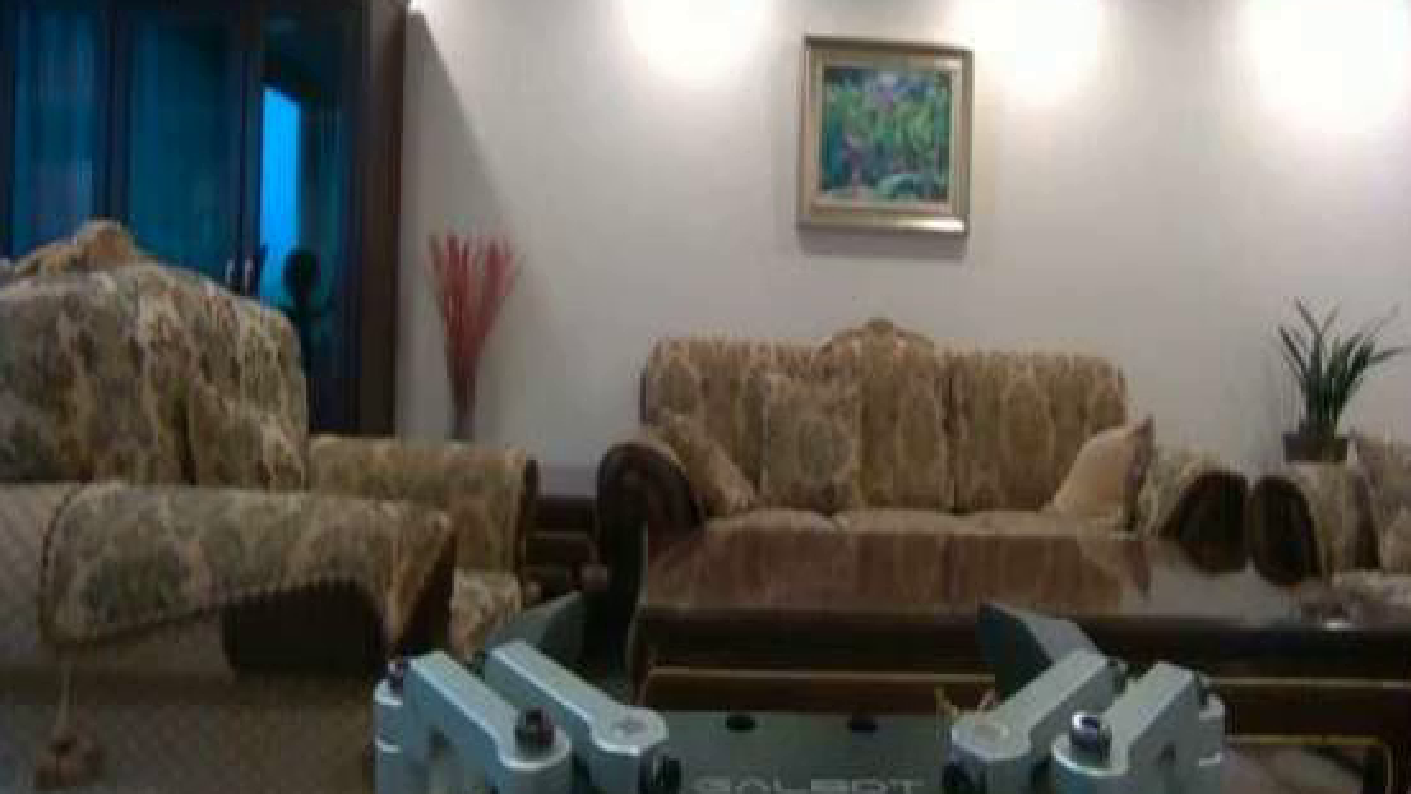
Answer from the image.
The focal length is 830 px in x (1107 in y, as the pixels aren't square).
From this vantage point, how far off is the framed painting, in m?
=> Roughly 3.79 meters.
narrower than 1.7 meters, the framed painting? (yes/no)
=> Yes.
